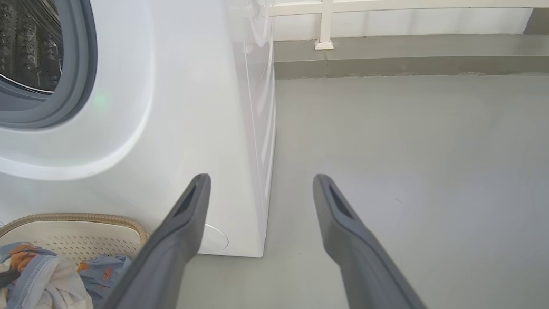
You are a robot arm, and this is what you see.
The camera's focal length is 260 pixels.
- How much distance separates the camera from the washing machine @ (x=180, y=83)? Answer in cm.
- 22.4cm
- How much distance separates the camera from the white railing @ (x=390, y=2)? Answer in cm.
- 86.9cm
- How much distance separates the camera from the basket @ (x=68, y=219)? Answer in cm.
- 38.3cm
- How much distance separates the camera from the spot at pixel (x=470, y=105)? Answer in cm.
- 79.0cm
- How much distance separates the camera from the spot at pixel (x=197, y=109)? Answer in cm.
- 24.3cm
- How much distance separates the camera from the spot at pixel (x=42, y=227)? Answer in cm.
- 39.0cm
